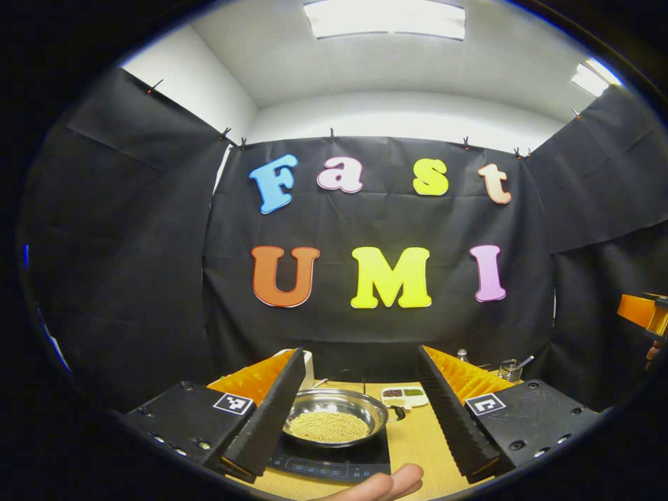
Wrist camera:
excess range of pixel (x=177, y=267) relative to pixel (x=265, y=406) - 72.0 centimetres
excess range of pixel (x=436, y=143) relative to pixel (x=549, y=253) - 33.1 centimetres
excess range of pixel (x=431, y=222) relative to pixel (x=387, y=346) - 13.2 centimetres
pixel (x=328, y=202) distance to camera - 104.2 centimetres
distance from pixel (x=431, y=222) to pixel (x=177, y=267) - 117.5 centimetres
